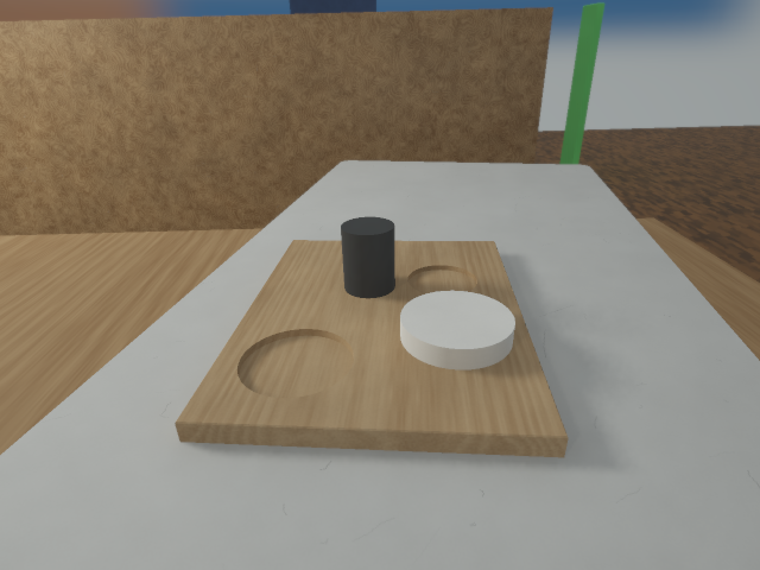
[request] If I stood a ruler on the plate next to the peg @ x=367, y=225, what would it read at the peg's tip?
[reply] Around 37 millimetres
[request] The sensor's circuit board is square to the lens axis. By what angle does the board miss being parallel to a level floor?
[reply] Around 63°
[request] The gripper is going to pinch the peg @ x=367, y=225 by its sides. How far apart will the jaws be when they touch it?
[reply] Around 30 millimetres
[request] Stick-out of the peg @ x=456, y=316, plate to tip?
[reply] Around 11 millimetres
